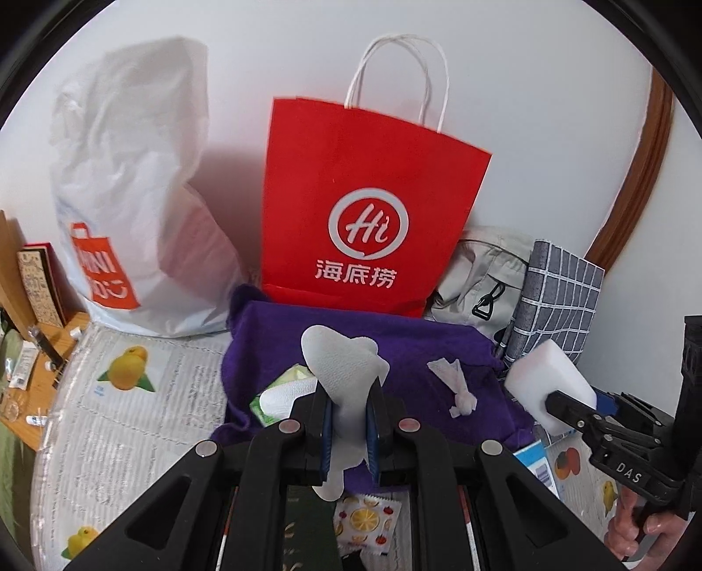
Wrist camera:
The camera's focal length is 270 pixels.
Question: Estimate the true distance between pixel column 409, row 352 and pixel column 370, row 196. Tell me briefly.
Answer: Close to 214 mm.

Question: Estimate the camera's range to the purple cloth at column 395, row 343. Tell me briefly.
Answer: 366 mm.

Question: Check: the crumpled white tissue at column 456, row 387 nearer than 630 mm to camera? Return a boolean.
Answer: True

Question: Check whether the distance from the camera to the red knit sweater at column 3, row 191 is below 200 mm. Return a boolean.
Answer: This image doesn't seem to have a red knit sweater in it.

Question: Can you tell how far pixel column 449, row 434 is from the camera? Tell me briefly.
Answer: 279 mm, roughly.

Question: Point to the white plastic bag, then give the depth in millimeters.
Answer: column 132, row 198, 150 mm

